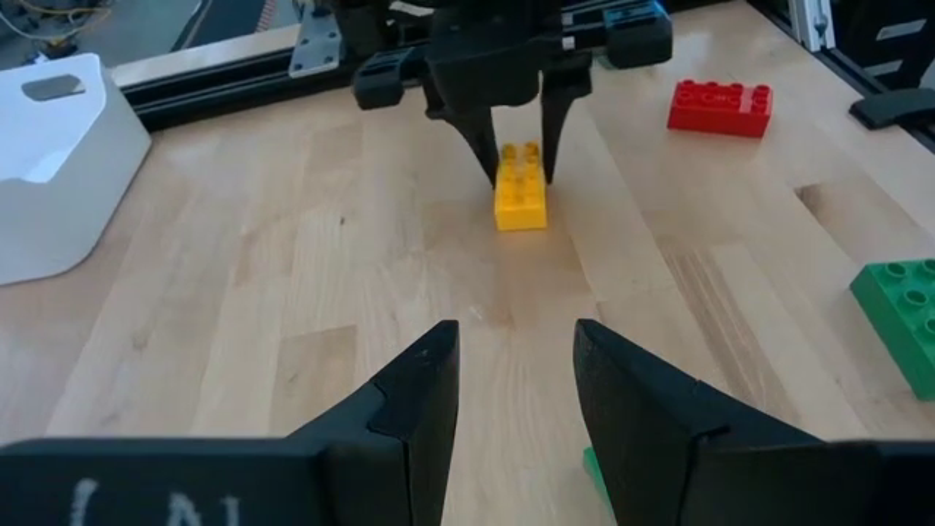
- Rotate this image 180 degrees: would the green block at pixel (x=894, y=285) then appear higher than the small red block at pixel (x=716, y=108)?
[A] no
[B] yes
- B
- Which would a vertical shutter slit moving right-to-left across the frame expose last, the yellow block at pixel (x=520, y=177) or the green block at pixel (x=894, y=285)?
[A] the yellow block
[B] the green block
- A
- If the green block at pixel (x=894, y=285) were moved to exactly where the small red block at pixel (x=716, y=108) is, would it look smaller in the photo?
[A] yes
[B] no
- A
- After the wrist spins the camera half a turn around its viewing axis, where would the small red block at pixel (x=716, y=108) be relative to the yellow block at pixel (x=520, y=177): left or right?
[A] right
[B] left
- B
